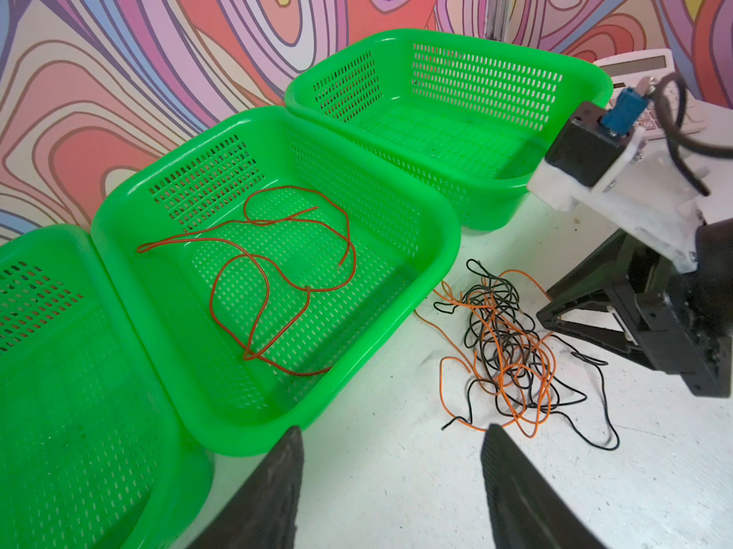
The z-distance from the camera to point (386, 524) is 25 centimetres.
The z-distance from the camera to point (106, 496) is 30 centimetres.
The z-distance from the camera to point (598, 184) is 15 centimetres.
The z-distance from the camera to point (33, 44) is 33 centimetres.
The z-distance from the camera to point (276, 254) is 41 centimetres.
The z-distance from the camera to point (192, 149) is 42 centimetres.
